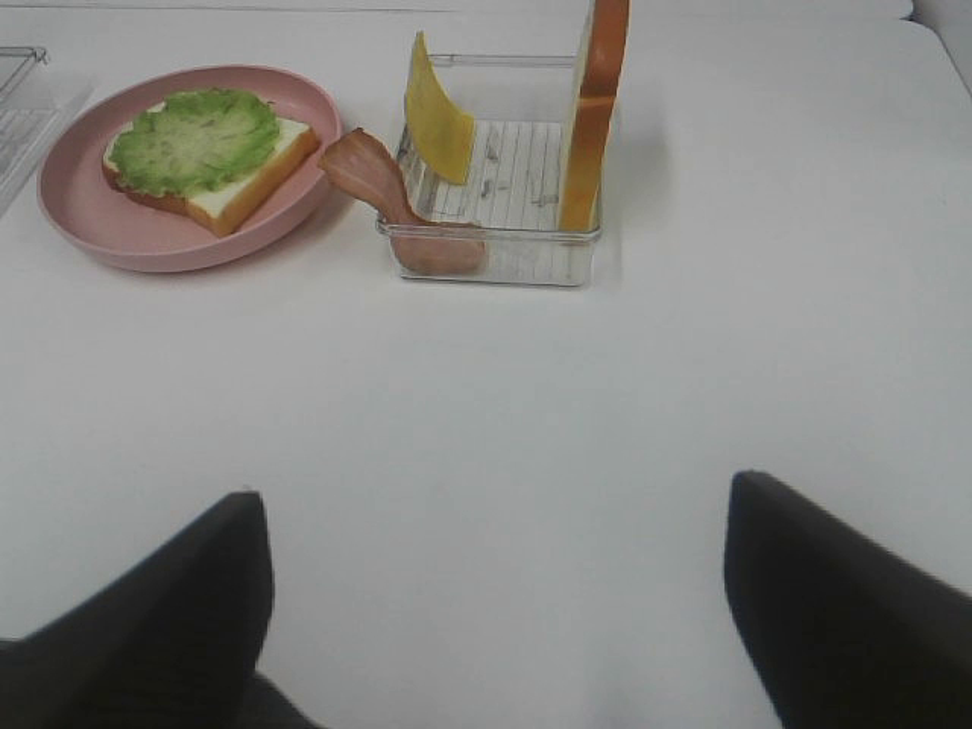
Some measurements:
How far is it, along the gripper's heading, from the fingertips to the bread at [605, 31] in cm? 32.9
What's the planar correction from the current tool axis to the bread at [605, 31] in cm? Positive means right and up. [6.9, 7.9]
